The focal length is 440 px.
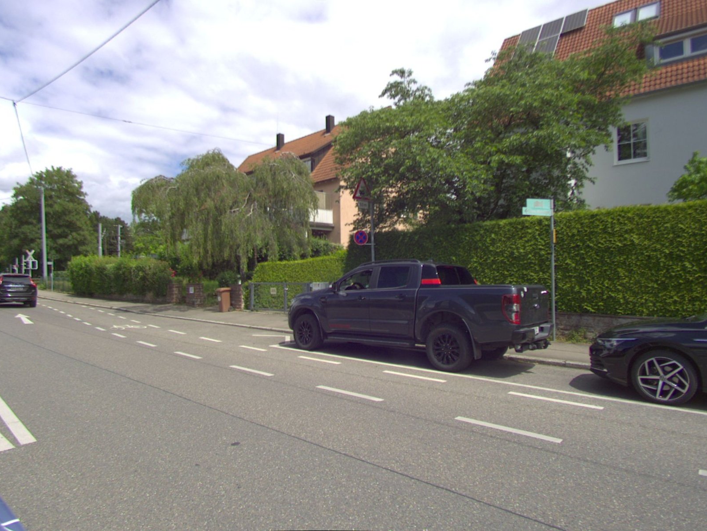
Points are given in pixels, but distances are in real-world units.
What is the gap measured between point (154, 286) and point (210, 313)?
6.16m

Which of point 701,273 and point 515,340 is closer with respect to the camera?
point 515,340

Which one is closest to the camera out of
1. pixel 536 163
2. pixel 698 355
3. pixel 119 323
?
pixel 698 355

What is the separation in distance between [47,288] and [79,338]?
39827 mm

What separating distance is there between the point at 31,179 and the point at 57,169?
12.4 ft

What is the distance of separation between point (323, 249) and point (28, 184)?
60357 mm

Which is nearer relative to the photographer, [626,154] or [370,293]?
[370,293]

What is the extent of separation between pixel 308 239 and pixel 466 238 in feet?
37.6

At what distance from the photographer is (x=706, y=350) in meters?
5.18

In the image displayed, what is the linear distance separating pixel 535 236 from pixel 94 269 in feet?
87.4

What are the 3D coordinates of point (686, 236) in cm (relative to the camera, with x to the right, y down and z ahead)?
(621, -52, 868)

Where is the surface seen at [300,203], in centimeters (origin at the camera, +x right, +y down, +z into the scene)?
(-217, -246, 1779)

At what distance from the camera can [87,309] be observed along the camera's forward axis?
21.3 meters

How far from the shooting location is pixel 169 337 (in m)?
10.8

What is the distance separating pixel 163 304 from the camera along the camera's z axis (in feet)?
69.4

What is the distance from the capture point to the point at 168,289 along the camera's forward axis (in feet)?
68.2

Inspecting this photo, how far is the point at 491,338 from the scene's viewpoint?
6.72 m

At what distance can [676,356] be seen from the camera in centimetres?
549

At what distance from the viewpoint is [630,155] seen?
16.8 metres

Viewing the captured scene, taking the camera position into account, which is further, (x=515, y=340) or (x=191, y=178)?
(x=191, y=178)

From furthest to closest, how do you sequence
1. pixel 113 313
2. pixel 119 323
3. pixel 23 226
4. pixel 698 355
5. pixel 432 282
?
1. pixel 23 226
2. pixel 113 313
3. pixel 119 323
4. pixel 432 282
5. pixel 698 355

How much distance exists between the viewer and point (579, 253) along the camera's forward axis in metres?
9.76

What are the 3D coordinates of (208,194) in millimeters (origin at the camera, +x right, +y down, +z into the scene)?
(-5889, -2809, 17570)
